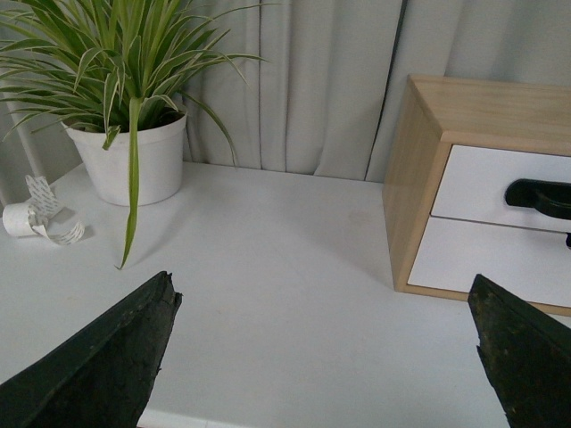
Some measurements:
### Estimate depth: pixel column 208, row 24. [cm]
Around 56.2 centimetres

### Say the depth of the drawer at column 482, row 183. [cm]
Around 35.1 centimetres

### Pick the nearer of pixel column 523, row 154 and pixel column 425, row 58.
Pixel column 523, row 154

